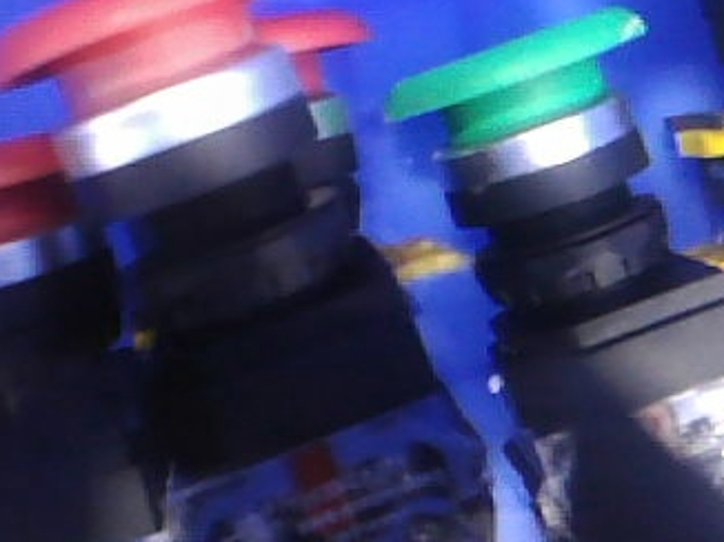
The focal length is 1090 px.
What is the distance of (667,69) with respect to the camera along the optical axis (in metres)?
0.181

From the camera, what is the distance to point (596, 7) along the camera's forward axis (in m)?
0.179

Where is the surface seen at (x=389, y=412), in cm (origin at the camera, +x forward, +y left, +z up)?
(12.0, -0.3, -1.5)

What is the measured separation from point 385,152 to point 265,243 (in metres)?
0.063

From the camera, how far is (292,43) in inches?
5.46

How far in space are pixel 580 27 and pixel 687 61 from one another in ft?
0.147

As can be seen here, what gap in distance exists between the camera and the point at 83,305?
0.143 meters

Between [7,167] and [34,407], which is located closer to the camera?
[34,407]

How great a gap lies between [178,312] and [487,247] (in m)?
0.060

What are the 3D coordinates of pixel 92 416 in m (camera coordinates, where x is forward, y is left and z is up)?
(0.108, 0.026, -0.014)

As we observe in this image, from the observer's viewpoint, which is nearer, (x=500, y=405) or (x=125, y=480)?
(x=125, y=480)

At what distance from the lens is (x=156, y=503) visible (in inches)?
5.18

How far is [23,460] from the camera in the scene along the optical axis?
0.318ft

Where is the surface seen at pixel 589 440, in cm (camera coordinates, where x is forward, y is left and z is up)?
(9.9, -2.0, -1.5)

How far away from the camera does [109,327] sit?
14.7cm

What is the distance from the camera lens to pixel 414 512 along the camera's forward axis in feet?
0.401

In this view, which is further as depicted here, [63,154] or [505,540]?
[505,540]

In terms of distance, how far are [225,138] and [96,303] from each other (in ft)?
0.137

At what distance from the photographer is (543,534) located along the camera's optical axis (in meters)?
0.168

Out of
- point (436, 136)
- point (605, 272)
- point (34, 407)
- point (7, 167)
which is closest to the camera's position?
point (34, 407)

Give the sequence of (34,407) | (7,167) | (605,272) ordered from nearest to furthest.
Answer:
(34,407) → (7,167) → (605,272)

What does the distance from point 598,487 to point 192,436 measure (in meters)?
0.049
